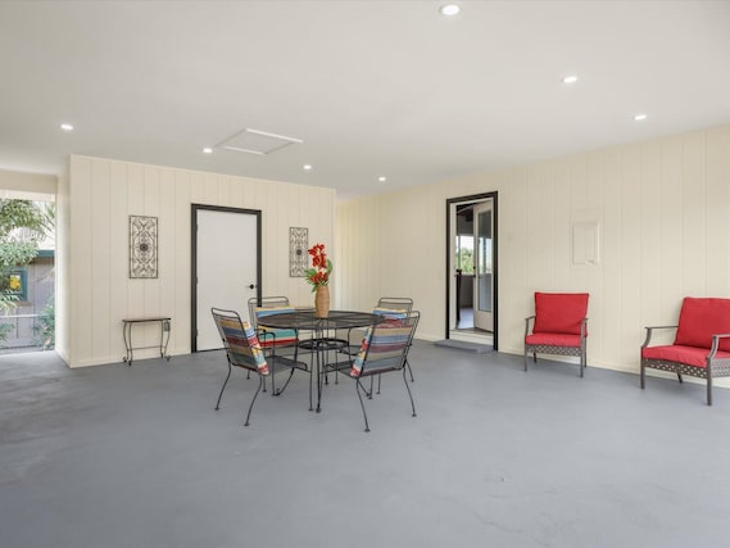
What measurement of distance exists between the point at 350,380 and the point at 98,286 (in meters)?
3.52

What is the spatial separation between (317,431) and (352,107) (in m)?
2.75

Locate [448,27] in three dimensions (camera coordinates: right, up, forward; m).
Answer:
(0.50, 1.48, 2.82)

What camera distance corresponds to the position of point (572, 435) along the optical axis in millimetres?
3290

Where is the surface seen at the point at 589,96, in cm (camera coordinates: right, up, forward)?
(188, 149, 394)

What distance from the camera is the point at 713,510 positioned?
2.27 m

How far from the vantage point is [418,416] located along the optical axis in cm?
370

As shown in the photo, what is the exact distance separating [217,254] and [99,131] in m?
2.47

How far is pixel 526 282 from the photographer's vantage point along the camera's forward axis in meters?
6.46

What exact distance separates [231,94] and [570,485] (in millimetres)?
3680

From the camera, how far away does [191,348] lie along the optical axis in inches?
260

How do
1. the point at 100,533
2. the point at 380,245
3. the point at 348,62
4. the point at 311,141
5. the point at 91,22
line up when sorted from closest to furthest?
the point at 100,533 → the point at 91,22 → the point at 348,62 → the point at 311,141 → the point at 380,245

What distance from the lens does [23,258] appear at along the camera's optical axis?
317 inches

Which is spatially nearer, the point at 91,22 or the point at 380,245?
the point at 91,22

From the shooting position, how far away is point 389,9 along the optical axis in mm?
2611

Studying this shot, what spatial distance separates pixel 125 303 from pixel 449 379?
14.0 ft

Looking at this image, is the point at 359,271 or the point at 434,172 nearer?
the point at 434,172

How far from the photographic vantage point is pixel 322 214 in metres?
8.02

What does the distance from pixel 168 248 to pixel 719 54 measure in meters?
6.18

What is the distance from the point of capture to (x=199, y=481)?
8.33 feet

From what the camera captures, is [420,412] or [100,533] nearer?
[100,533]

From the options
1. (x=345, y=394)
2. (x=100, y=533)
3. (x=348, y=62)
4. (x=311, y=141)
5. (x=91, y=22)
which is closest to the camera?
(x=100, y=533)

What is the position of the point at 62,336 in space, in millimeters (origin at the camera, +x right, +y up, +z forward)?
(-4292, -890, 6579)
